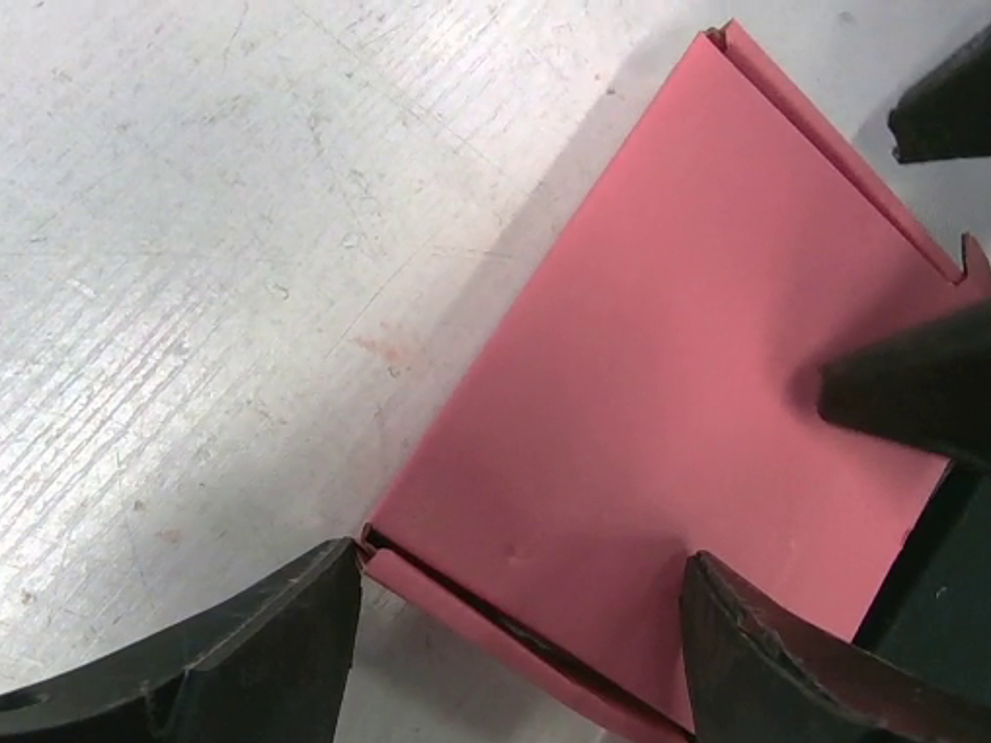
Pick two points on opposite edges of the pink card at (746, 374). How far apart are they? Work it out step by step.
Physical size ≈ 13.2 cm
Edges: (539, 683), (878, 180)
Size in the image = √((878 − 539)² + (683 − 180)²) = 607 px
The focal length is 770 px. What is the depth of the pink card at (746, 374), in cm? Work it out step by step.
Depth = focal length × physical size ÷ size in the image = 770 × 13.2 ÷ 607 = 16.7 cm
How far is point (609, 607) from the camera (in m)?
0.154
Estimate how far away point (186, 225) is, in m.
0.140
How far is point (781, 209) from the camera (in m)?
0.164
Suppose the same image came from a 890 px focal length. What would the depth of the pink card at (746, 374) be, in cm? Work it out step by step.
Depth = focal length × physical size ÷ size in the image = 890 × 13.2 ÷ 607 = 19.4 cm
